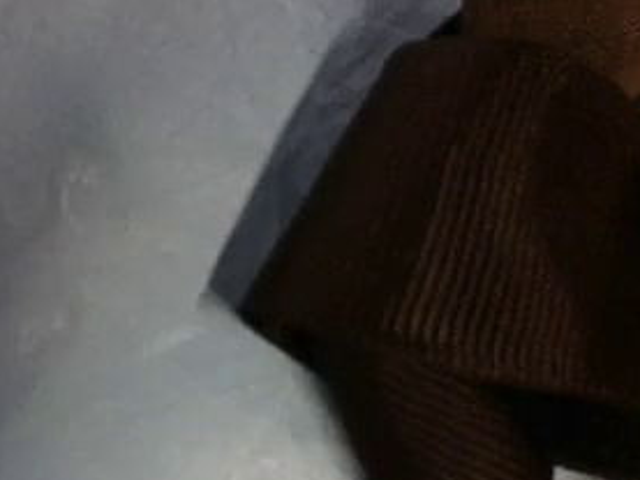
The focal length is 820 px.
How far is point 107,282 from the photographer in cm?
7.8

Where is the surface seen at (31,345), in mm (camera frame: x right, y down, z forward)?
(-28, 10, 76)

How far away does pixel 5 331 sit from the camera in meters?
0.076

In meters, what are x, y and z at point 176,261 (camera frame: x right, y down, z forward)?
(-0.014, 0.002, 0.079)

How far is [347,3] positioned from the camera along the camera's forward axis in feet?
0.276

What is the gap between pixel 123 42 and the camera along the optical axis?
3.25 inches

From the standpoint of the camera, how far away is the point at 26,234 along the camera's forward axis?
0.078 metres

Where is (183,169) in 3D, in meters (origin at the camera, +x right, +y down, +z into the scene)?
(-0.014, -0.007, 0.081)

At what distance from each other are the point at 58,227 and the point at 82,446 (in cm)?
2.2

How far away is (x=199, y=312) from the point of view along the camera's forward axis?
7.8cm

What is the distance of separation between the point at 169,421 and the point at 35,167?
0.029 metres

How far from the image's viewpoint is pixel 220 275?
79 mm

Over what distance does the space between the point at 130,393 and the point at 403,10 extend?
4.8 centimetres

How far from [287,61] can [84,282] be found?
0.100 feet

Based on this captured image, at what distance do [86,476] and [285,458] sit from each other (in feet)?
0.064

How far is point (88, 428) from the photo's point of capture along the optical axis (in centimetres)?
7.5

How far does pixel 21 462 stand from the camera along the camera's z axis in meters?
0.074
